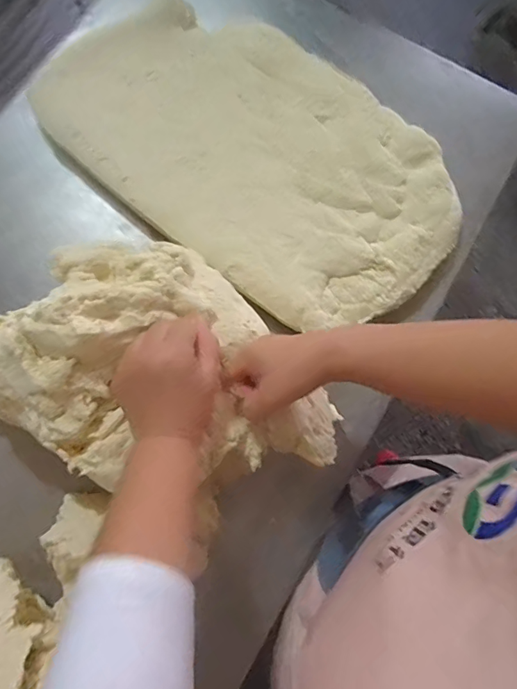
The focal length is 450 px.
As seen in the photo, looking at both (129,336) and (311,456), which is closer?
(129,336)

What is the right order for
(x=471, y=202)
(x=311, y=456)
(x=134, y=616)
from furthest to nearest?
(x=471, y=202)
(x=311, y=456)
(x=134, y=616)

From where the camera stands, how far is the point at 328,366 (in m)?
0.41

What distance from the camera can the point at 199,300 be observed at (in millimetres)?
478

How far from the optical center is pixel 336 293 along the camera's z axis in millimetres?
559

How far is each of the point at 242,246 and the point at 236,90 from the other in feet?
0.70

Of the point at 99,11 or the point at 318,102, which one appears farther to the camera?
the point at 99,11

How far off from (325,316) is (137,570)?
1.117 feet

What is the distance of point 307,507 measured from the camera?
1.835 feet

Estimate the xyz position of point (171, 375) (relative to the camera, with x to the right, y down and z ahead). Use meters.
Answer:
(-0.075, 0.026, 0.393)

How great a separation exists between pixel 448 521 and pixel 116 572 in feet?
0.70

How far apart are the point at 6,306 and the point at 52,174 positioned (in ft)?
0.63

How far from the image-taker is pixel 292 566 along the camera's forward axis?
0.54m

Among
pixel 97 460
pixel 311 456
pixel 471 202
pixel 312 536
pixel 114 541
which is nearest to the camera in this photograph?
pixel 114 541

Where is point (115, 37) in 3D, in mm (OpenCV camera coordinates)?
(-192, -412, 583)

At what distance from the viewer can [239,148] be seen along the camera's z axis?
1.871ft

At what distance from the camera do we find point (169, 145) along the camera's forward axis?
57.1 cm

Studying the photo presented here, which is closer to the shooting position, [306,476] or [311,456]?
[311,456]

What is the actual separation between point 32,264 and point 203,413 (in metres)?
0.34

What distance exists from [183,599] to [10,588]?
21.3 centimetres

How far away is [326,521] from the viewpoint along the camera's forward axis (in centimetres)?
55.8

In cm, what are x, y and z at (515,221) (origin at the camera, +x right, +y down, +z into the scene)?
(94.9, -45.7, 167.6)

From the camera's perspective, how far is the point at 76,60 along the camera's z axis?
562 mm
